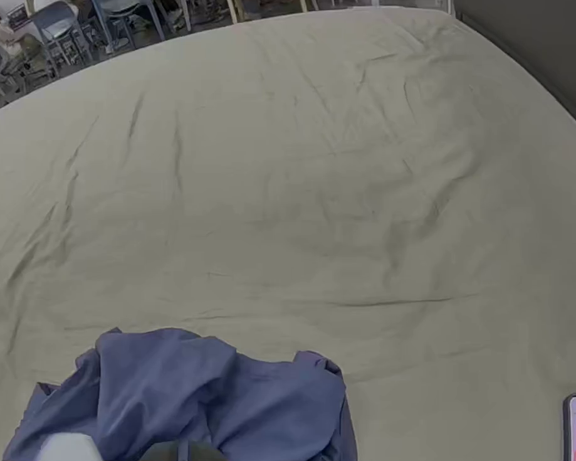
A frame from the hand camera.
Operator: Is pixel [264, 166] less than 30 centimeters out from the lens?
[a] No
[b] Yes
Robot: a
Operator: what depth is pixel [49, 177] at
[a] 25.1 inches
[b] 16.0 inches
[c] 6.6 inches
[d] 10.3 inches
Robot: a
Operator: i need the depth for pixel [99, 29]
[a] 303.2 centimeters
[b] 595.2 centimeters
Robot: a
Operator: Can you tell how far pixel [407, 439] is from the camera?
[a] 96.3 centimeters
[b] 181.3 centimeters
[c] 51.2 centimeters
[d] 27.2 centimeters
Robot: d
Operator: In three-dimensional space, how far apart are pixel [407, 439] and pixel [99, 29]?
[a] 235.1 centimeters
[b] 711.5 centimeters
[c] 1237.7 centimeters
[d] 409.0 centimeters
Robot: d
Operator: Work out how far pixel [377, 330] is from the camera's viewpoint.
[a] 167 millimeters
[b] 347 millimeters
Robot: b
